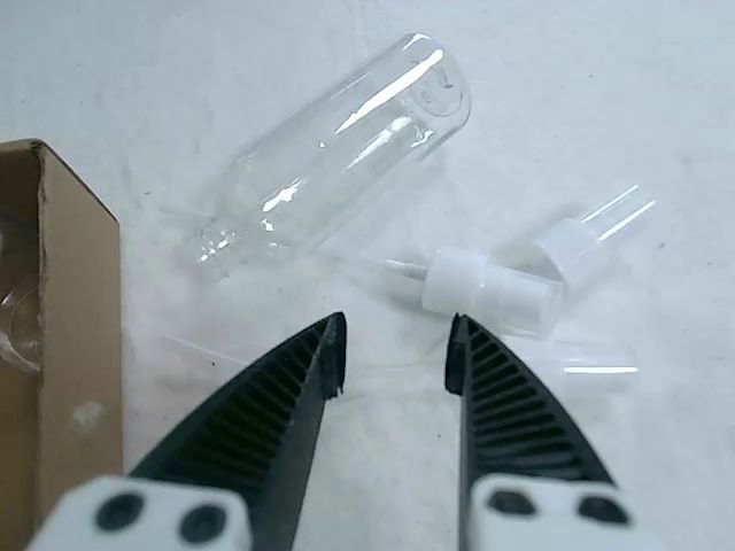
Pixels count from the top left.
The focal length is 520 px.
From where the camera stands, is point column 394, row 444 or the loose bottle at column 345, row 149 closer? point column 394, row 444
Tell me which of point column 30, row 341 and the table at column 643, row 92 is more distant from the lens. table at column 643, row 92
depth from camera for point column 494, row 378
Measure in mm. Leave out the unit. 112
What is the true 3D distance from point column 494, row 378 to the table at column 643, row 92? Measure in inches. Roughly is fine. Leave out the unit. 7
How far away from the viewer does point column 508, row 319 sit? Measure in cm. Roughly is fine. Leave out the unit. 17
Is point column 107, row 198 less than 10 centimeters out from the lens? no
